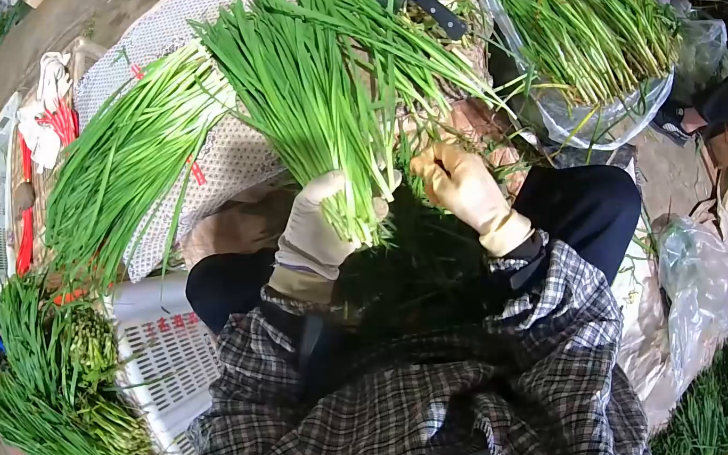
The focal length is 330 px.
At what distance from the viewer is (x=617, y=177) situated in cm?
31.8

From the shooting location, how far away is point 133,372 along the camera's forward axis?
17.36 inches

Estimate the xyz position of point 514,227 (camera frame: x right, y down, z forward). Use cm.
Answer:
(15.5, 0.1, 31.4)

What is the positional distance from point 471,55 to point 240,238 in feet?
2.21

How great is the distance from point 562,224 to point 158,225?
0.55 meters

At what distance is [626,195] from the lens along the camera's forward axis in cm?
30.3

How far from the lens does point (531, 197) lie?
1.601 ft

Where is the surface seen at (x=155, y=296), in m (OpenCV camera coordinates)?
(-0.426, 0.147, 0.567)

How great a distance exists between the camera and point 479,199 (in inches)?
12.66

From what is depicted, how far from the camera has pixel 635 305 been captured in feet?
2.32

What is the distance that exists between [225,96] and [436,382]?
0.43 m

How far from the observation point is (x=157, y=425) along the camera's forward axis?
43.0cm

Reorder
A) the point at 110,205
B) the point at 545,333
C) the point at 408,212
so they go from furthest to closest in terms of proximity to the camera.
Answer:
1. the point at 408,212
2. the point at 110,205
3. the point at 545,333

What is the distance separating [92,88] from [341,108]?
56.0 centimetres

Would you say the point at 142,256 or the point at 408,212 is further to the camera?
the point at 408,212

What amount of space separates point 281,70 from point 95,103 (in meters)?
0.43

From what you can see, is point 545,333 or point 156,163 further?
point 156,163

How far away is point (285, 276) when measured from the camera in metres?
0.35

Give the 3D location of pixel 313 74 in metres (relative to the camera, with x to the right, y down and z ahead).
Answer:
(-0.061, -0.190, 0.372)

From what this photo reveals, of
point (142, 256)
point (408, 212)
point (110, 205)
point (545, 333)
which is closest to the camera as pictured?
point (545, 333)

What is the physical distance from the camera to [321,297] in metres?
0.36

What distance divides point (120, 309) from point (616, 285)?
1200 millimetres
